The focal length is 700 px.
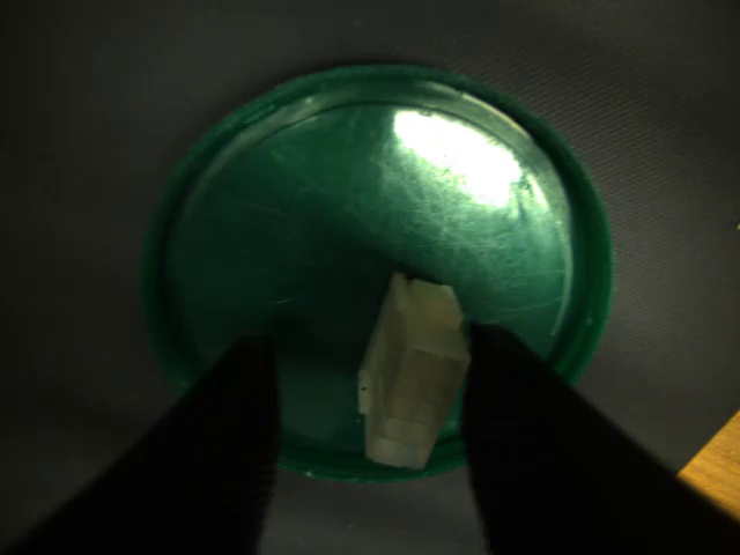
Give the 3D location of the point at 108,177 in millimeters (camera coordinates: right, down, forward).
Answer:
(-47, -18, 127)

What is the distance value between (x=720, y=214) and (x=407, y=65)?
6.9 cm

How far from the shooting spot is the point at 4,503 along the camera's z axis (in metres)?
0.159

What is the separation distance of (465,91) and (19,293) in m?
0.092

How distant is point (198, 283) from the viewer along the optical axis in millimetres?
137

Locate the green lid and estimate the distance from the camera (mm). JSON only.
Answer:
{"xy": [346, 208], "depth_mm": 131}

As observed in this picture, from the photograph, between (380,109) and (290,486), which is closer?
(380,109)

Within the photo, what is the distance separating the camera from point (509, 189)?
0.430 ft

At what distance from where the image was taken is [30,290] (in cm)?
13.6

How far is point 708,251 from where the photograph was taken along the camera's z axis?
0.463 ft

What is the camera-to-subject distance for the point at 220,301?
0.454 feet

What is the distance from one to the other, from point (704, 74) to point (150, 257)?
0.348 ft

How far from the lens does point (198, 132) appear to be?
12.5 centimetres

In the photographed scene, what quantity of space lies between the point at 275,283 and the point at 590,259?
6.2cm

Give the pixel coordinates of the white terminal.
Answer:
[412, 370]

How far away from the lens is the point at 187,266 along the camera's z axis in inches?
5.31

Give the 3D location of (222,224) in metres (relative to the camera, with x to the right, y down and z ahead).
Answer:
(-0.028, -0.010, 0.132)

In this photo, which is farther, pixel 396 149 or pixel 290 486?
pixel 290 486
